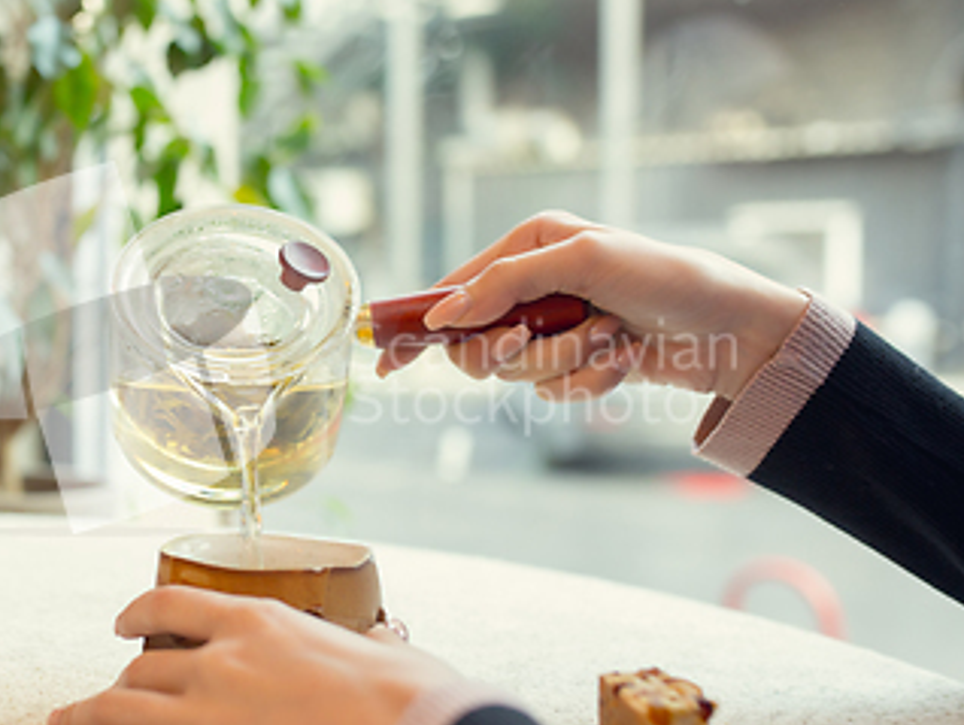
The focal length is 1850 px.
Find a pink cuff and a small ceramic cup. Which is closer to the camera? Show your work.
Pink cuff: pixel (774, 392), depth ≈ 78.9 cm
Small ceramic cup: pixel (277, 574), depth ≈ 66.3 cm
Comparison: 66.3 < 78.9
Closer to the camera: small ceramic cup
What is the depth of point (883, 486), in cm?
76.9
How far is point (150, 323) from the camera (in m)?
0.730
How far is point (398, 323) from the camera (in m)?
0.789
